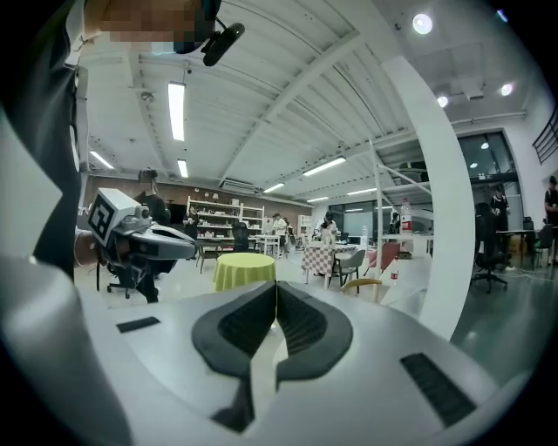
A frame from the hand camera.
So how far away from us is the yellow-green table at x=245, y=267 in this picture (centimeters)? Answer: It's about 108.8 centimeters away.
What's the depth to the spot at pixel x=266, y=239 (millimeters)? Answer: Approximately 4242 millimeters.
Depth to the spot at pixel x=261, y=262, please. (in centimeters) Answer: Close to 129.0 centimeters.
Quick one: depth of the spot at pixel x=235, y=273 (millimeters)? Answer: The camera is 1063 millimeters from the spot at pixel x=235, y=273.
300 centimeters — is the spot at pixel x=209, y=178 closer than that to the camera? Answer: Nope.
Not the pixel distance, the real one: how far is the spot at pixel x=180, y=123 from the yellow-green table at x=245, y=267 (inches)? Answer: That's roughly 84.4 inches.
